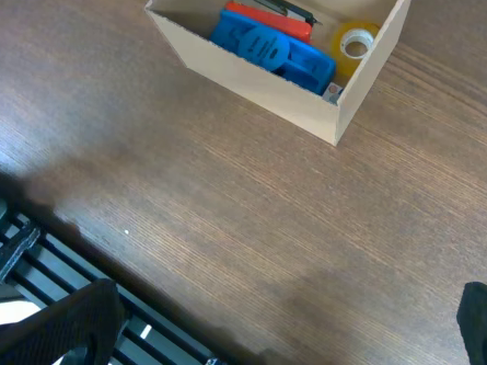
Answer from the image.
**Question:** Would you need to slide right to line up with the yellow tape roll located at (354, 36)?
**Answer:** yes

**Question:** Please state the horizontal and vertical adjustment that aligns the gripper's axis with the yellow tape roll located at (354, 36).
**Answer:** 2.5 inches right / 1.6 inches up

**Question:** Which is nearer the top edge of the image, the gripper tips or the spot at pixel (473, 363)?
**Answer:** the gripper tips

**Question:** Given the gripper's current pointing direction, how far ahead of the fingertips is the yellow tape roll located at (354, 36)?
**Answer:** 12.9 inches

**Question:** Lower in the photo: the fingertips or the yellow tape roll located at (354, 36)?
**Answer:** the fingertips

